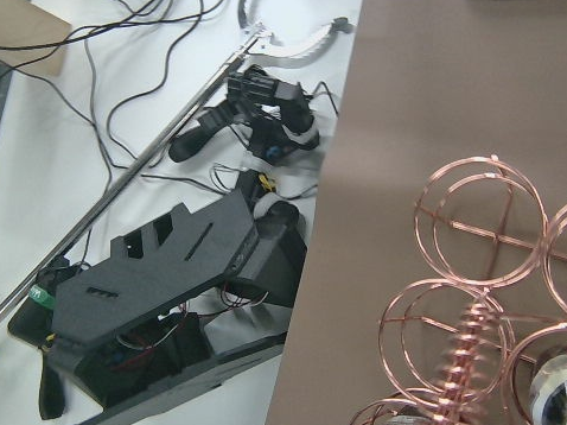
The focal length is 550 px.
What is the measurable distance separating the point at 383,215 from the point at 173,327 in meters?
0.285

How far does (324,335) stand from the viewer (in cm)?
53.2

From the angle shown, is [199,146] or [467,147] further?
[199,146]

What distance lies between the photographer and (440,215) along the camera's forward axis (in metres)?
0.500

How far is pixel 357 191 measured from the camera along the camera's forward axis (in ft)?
1.764

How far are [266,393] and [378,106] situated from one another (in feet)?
1.172

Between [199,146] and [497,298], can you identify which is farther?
[199,146]

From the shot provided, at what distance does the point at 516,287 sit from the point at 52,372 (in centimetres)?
63.1

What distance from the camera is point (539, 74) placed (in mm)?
478

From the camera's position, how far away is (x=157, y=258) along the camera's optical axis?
592mm

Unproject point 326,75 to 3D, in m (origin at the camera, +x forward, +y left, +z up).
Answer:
(0.684, -0.054, 0.171)

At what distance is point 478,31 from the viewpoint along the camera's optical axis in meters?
0.507

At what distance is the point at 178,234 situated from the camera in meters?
0.604

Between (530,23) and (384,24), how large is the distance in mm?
137

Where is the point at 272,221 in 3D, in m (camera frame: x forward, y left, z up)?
(0.620, 0.013, -0.010)

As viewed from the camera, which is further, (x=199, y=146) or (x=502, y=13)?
(x=199, y=146)

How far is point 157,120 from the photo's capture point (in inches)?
31.46

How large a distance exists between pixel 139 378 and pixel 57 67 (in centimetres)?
53.9

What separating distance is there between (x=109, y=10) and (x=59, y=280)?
0.437m

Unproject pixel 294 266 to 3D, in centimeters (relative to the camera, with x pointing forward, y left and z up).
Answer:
(58.6, -1.2, -5.7)

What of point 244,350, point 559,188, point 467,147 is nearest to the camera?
point 559,188

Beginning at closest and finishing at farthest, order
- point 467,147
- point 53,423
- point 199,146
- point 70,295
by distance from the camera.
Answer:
point 467,147, point 70,295, point 199,146, point 53,423

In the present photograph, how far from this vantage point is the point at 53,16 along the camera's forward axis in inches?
34.32
